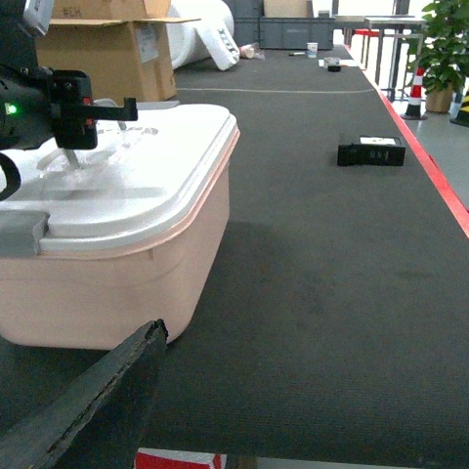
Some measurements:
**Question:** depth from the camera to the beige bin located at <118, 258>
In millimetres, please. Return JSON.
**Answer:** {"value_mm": 286}

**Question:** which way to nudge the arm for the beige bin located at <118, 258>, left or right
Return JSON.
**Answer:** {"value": "left"}

